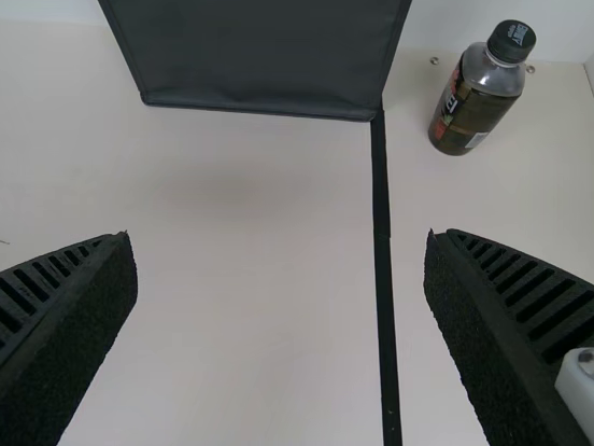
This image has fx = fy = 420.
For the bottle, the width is seven centimetres.
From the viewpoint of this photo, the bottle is forty-three centimetres away.
